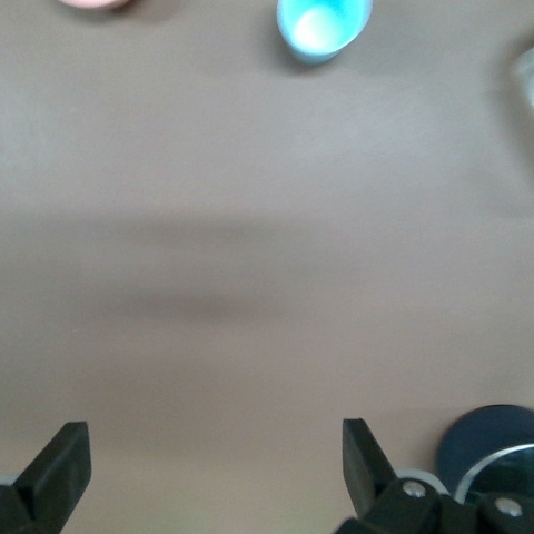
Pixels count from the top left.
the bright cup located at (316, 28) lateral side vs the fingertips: Right.
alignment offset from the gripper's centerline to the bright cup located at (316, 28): Right 3.4 inches, up 10.9 inches.
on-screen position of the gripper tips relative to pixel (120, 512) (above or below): Above.
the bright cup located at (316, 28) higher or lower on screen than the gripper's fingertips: Higher.
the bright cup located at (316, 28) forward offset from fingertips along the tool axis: 12.6 inches.
